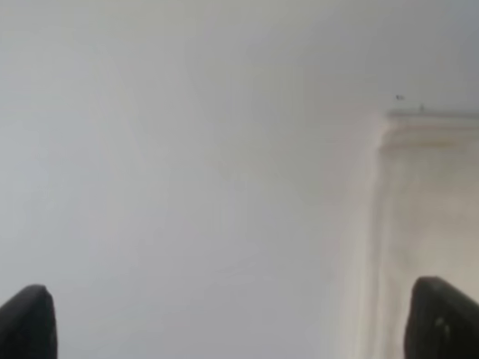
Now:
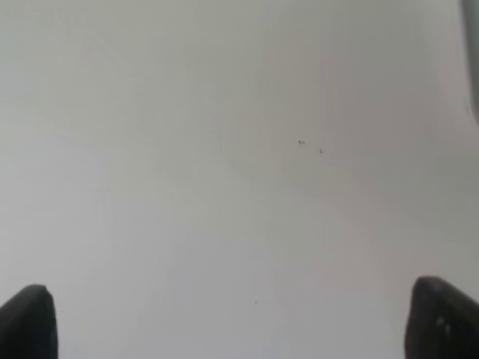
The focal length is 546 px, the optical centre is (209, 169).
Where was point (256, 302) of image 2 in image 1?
[332, 275]
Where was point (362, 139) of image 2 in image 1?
[474, 99]
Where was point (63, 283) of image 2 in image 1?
[124, 238]
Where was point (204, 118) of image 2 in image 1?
[290, 66]
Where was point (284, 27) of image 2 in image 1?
out of view
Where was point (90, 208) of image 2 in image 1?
[157, 160]
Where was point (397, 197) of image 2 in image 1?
out of view
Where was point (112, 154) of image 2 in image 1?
[184, 102]
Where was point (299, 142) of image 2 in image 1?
[398, 98]
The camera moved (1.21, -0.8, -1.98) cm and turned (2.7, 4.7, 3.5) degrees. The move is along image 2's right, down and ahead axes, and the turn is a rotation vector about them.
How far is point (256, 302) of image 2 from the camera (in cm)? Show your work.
Match in image 1: (332, 275)
Lens distortion: small
Corrected for the turn = (332, 275) rotated by (-2.7, -4.7, -3.5) degrees = (294, 294)
Disparity in x = 294 - 256 = 38 px
Pixels from centre = 294 - 209 = 85 px
Depth = (focal length * move right - pixels from centre * move ahead) / disparity = (546 * 1.21 - 85 * (-1.98)) / 38 = (660.66 - (-168.3)) / 38 = 828.96 / 38 = 21.8 cm
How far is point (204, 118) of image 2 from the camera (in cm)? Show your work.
Match in image 1: (290, 66)
Lens distortion: small
Corrected for the turn = (290, 66) rotated by (-2.7, -4.7, -3.5) degrees = (239, 90)
Disparity in x = 239 - 204 = 35 px
Pixels from centre = 239 - 209 = 30 px
Depth = (focal length * move right - pixels from centre * move ahead) / disparity = (546 * 1.21 - 30 * (-1.98)) / 35 = (660.66 - (-59.4)) / 35 = 720.06 / 35 = 20.6 cm
